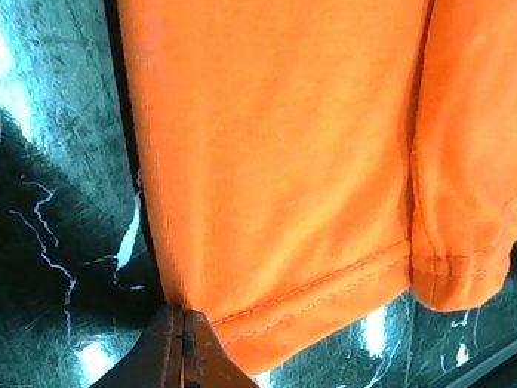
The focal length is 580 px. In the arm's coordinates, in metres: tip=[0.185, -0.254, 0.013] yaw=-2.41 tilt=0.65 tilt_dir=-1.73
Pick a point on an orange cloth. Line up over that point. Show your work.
Orange cloth: at (326, 43)
Where the gripper would land: (174, 317)
Error right in the picture ≈ 0.040 m
Error up in the picture ≈ 0.067 m
Picture right, in the arm's axes = (cos(yaw), sin(yaw)) = (cos(-2.41), sin(-2.41)) = (-0.744, -0.668)
Picture up, in the arm's axes = (-sin(yaw), cos(yaw)) = (0.668, -0.744)
Move = error right × picture right + error up × picture up = 0.040 × (-0.744, -0.668) + 0.067 × (0.668, -0.744) = (0.015, -0.077) m
New position = tip + move = (0.185, -0.254) + (0.015, -0.077) = (0.200, -0.331) m
Distance to move = √(0.015² + (-0.077)²) = 0.078 m
Already lined up (within 0.02 m)? 0.078 ≥ 0.02, so no
